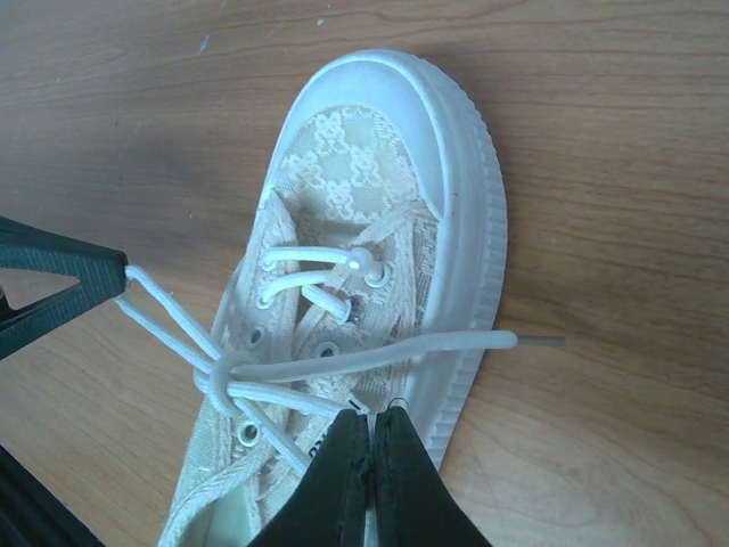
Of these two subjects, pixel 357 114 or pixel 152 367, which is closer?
pixel 357 114

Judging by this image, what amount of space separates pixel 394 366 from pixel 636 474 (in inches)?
3.36

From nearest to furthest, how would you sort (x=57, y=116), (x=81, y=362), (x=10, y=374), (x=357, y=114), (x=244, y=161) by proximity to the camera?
(x=357, y=114)
(x=244, y=161)
(x=81, y=362)
(x=10, y=374)
(x=57, y=116)

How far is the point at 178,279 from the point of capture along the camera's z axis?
10.68 inches

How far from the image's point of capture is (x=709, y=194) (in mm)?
144

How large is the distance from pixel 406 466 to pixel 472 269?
0.094 metres

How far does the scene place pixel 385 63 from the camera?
0.518 ft

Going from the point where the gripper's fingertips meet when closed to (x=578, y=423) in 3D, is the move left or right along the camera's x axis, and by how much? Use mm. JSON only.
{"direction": "right", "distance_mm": 72}

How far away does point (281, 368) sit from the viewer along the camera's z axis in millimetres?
135

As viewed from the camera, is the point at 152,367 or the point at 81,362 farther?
the point at 81,362

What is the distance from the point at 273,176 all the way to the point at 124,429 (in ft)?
0.656

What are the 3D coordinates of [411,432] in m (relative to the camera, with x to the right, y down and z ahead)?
(0.008, 0.027, 0.076)

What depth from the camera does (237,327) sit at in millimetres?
163

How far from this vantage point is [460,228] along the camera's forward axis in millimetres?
145

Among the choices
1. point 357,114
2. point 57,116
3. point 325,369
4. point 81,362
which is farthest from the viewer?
point 57,116

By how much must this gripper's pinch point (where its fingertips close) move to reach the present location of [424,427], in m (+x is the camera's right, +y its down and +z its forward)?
(0.019, 0.018, 0.055)

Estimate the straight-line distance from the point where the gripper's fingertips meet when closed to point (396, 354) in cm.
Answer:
4.4

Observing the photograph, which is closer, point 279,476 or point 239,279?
point 279,476

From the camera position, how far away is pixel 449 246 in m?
0.143

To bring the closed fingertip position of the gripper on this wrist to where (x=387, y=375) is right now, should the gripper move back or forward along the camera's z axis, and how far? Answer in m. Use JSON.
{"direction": "forward", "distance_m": 0.044}

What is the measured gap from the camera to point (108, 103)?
13.90 inches

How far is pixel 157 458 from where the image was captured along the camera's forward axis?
254mm

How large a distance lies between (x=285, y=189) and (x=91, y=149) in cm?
26.6

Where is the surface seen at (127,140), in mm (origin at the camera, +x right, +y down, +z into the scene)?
(-178, -98, 329)

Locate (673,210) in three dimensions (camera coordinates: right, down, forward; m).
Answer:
(0.104, -0.021, 0.148)

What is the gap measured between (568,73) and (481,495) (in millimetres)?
165

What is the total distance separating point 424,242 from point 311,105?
0.235ft
